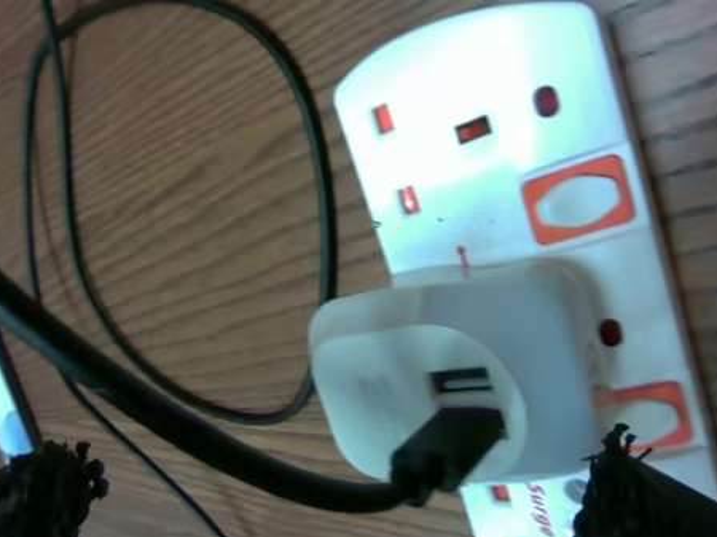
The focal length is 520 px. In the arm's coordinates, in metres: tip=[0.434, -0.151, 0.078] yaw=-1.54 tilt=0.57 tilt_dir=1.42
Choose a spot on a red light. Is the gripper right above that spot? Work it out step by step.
Red light: at (407, 196)
Going straight down, the gripper lands at: (403, 408)
Offset right in the picture ≈ -0.017 m
Offset up in the picture ≈ 0.042 m
Picture right, in the arm's axes = (cos(yaw), sin(yaw)) = (cos(-1.54), sin(-1.54)) = (0.031, -1.000)
Picture up, in the arm's axes = (-sin(yaw), cos(yaw)) = (1.000, 0.031)
Move = offset right × picture right + offset up × picture up = -0.017 × (0.031, -1.000) + 0.042 × (1.000, 0.031) = (0.041, 0.018) m
New position = tip + move = (0.434, -0.151) + (0.041, 0.018) = (0.475, -0.133) m
Distance to move = √(0.041² + 0.018²) = 0.045 m
Lined up (within 0.02 m)? 0.045 ≥ 0.02, so no
